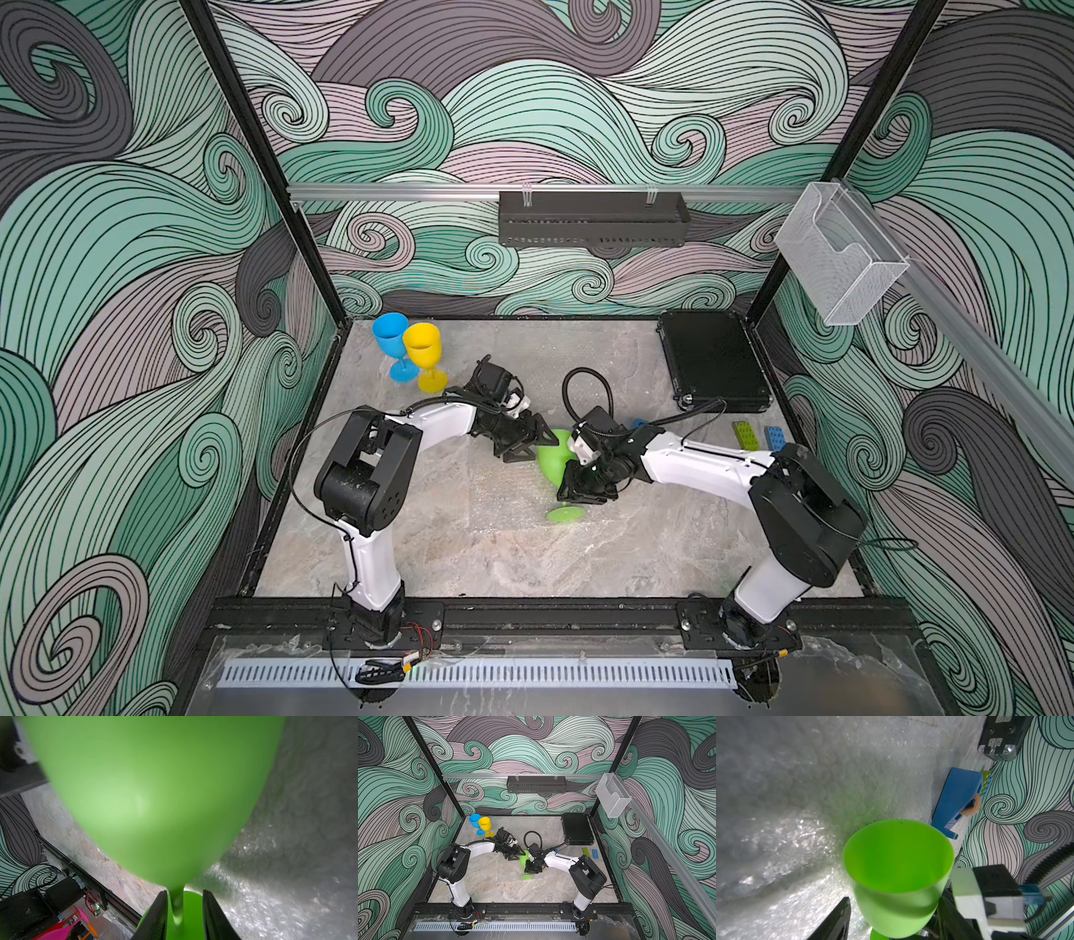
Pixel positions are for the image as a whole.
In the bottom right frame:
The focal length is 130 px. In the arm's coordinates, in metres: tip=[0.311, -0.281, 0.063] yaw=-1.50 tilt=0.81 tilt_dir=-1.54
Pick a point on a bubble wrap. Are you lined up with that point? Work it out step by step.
Bubble wrap: at (793, 817)
Where the gripper would land, going straight down: (855, 864)
Gap right in the picture ≈ -0.033 m
Gap up in the picture ≈ 0.059 m
Picture right, in the arm's axes = (cos(yaw), sin(yaw)) = (cos(-1.50), sin(-1.50)) = (0.071, -0.997)
Picture up, in the arm's axes = (-sin(yaw), cos(yaw)) = (0.997, 0.071)
Move = gap right × picture right + gap up × picture up = -0.033 × (0.071, -0.997) + 0.059 × (0.997, 0.071) = (0.056, 0.037) m
New position = tip + move = (0.311, -0.281) + (0.056, 0.037) = (0.367, -0.244) m
Distance to move = √(0.056² + 0.037²) = 0.067 m
Lined up (within 0.02 m)? 0.067 ≥ 0.02, so no
